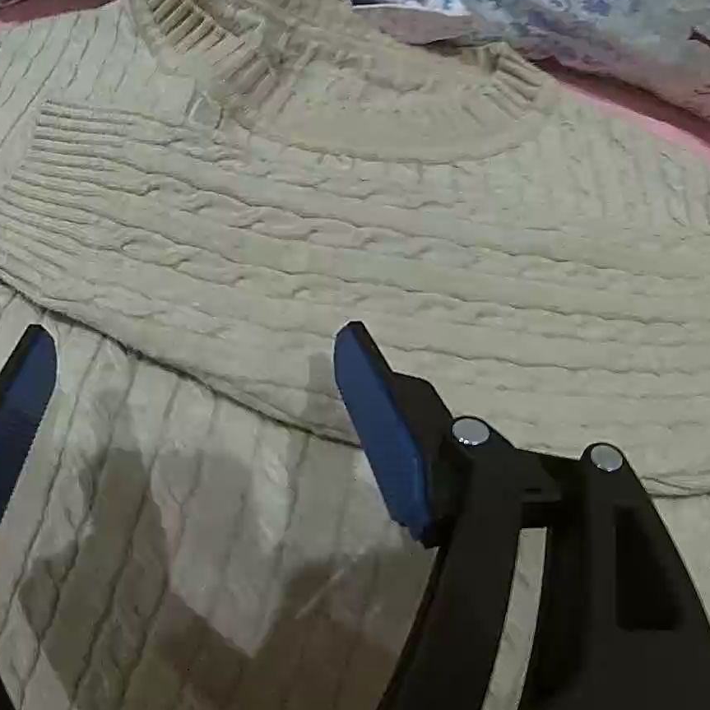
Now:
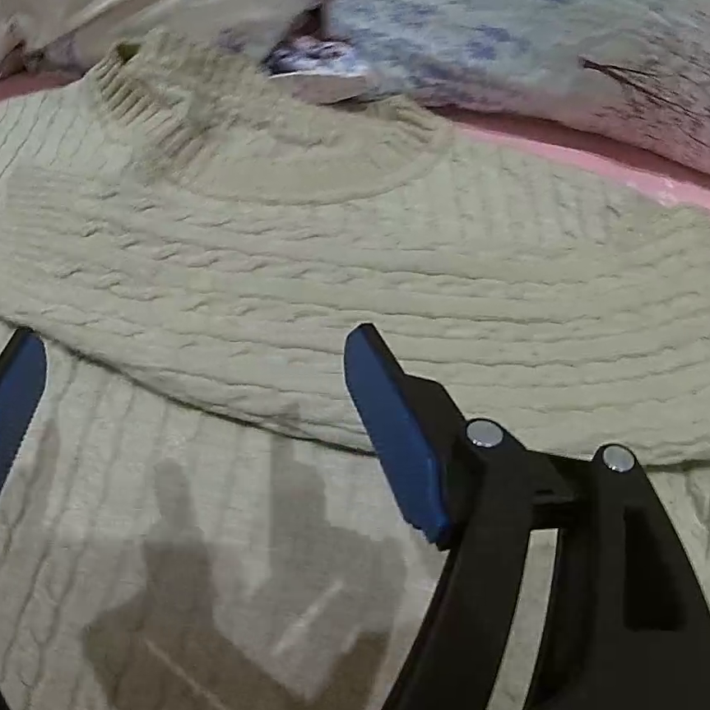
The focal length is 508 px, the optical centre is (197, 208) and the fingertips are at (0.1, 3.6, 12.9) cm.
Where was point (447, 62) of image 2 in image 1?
[556, 11]
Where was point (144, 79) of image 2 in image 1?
out of view
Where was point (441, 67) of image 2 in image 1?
[548, 17]
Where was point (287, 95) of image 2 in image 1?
[375, 30]
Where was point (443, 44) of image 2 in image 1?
out of view
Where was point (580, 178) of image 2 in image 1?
[683, 159]
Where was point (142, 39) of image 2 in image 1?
out of view
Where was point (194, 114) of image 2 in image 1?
[269, 44]
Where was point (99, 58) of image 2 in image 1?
out of view
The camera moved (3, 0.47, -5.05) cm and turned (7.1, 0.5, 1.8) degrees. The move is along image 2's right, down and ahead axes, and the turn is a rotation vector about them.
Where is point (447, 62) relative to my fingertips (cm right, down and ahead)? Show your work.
Same point in image 1: (556, 11)
Lens distortion: too large to triangulate
Depth ~ 24.4 cm
Right of the camera ~ 13.6 cm
Down from the camera ~ -8.0 cm
From the fingertips = (right, down, depth) - fingertips = (13.6, -8.0, 24.4) - (0.1, 3.6, 12.9) = (13.5, -11.6, 11.5) cm
Would closing now pinch that exact spot? no
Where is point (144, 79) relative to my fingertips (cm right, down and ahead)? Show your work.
Same point in image 1: out of view, so can't triangulate
Depth ~ 27.5 cm
Right of the camera ~ -2.9 cm
Down from the camera ~ -7.2 cm
From the fingertips = (right, down, depth) - fingertips = (-2.9, -7.2, 27.5) - (0.1, 3.6, 12.9) = (-3.0, -10.8, 14.6) cm
Would closing now pinch that exact spot? no
